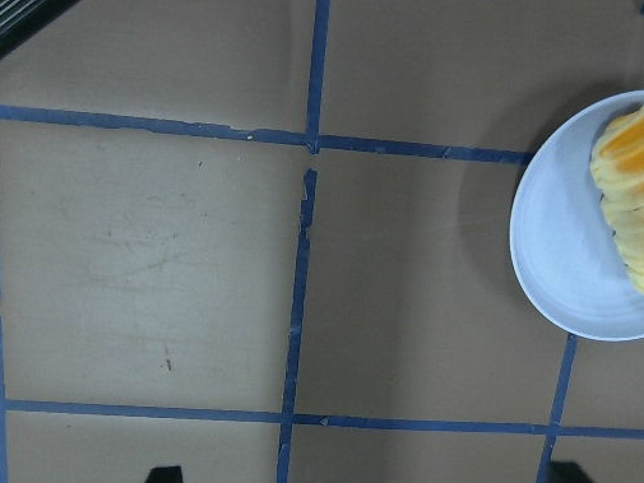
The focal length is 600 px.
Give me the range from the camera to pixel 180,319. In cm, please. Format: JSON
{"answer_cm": 49}
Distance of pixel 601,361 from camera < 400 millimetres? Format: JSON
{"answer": false}
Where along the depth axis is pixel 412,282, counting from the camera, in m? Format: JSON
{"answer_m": 0.50}
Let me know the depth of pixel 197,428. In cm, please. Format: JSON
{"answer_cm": 52}
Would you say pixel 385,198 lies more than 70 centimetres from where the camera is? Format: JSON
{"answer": false}
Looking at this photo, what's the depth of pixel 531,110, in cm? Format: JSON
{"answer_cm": 47}
